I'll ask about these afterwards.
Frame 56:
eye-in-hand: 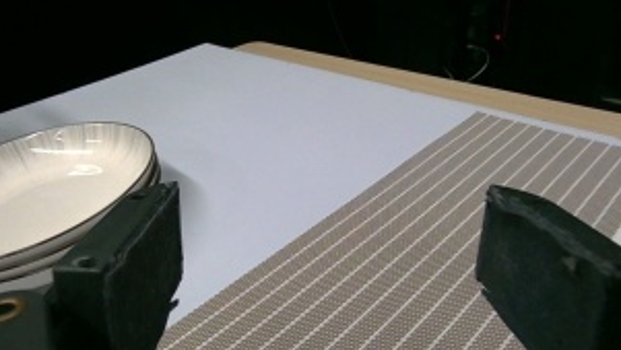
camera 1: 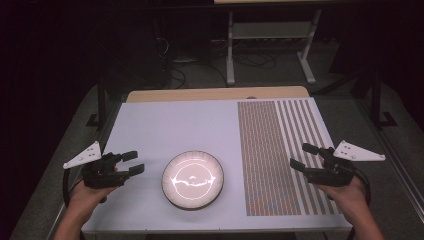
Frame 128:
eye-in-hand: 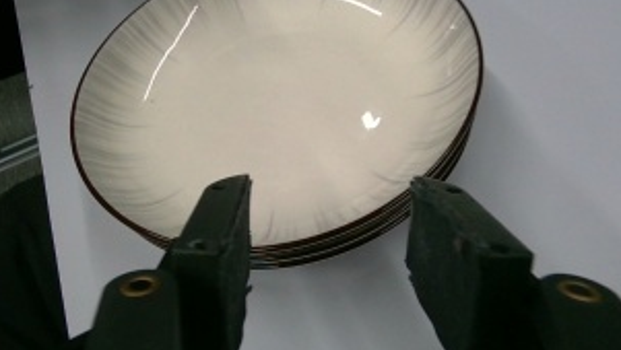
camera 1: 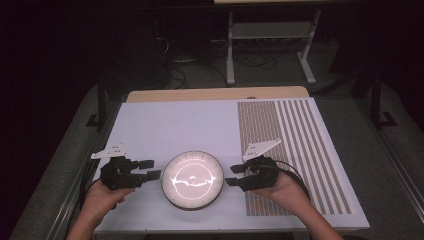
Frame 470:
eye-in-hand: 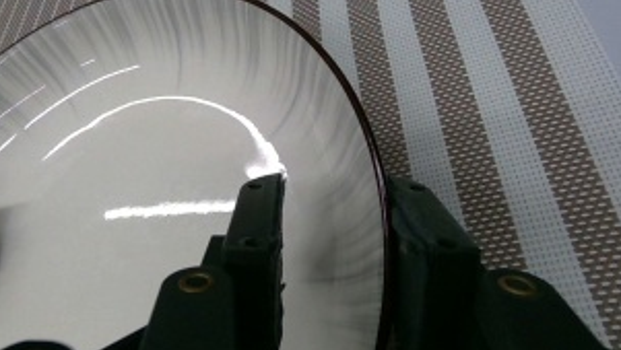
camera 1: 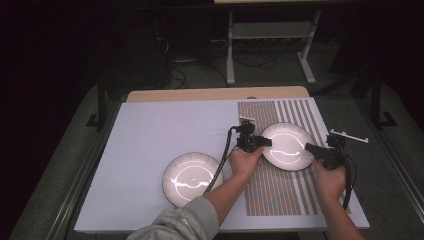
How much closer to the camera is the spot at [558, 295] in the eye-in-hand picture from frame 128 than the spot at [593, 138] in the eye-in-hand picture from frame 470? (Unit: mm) 55 millimeters
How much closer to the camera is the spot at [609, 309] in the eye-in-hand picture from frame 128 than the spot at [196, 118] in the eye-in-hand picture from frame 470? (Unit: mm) 90 millimeters
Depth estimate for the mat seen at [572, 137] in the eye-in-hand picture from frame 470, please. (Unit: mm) 124 millimeters
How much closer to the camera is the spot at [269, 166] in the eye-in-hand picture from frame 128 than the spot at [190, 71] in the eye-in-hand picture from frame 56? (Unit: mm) 415 millimeters
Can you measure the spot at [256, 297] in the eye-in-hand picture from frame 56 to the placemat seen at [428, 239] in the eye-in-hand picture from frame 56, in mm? 116 millimeters
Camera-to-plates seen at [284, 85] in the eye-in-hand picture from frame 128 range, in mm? 237 millimeters
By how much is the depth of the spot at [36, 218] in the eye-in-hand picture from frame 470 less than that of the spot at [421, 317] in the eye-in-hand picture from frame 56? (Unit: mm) 81 millimeters
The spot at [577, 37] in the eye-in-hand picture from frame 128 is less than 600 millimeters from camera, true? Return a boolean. true
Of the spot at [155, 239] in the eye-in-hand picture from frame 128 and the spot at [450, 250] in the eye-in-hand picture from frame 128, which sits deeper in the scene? the spot at [155, 239] in the eye-in-hand picture from frame 128
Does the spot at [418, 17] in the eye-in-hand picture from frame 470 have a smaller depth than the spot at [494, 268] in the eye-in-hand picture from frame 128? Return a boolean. false
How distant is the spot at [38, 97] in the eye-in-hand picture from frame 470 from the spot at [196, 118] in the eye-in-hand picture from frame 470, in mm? 66 millimeters
